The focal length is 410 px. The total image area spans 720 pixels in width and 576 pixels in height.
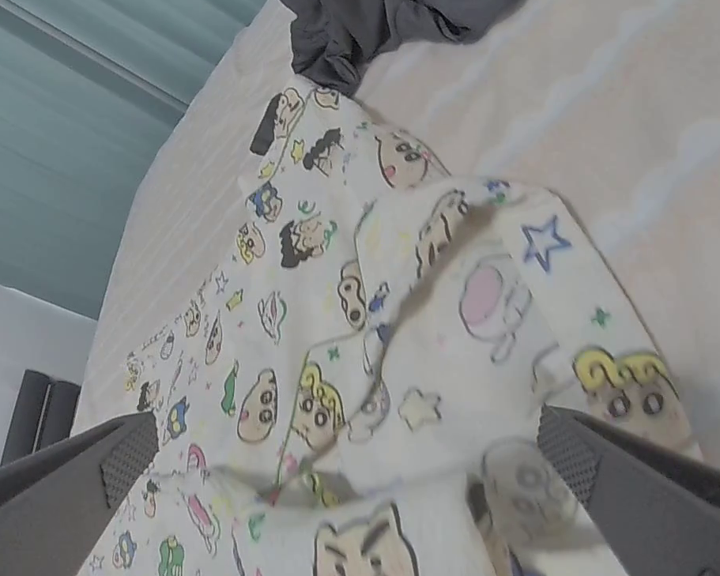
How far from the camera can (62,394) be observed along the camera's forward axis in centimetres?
196.7

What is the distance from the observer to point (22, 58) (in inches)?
44.28

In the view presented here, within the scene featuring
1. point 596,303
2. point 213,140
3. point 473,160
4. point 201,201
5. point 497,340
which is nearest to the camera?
point 596,303

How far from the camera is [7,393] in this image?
1.819 m

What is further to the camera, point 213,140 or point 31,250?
point 31,250

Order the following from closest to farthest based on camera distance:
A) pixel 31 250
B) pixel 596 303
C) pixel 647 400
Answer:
1. pixel 647 400
2. pixel 596 303
3. pixel 31 250

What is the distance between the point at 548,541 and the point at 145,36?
5.579ft

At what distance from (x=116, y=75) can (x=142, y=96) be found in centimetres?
13.4

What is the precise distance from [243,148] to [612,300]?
0.546 metres

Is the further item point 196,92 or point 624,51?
point 196,92

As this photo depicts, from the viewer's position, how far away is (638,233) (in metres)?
0.146

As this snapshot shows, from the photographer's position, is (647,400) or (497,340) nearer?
(647,400)

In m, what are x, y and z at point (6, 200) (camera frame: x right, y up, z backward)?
(-1.750, 0.364, -1.574)

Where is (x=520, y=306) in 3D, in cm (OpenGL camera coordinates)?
(7.0, -0.9, -17.4)

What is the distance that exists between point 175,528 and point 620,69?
44.8 cm

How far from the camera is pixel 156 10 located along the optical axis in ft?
3.755

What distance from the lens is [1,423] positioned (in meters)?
1.752

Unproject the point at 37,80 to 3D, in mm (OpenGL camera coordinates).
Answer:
(-1303, 781, -1213)

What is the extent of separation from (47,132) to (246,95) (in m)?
1.381

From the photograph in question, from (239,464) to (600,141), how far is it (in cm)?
29.3

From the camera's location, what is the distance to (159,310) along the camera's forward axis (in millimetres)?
597

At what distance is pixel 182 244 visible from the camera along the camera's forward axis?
631 millimetres

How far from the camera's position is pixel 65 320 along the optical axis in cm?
224.1
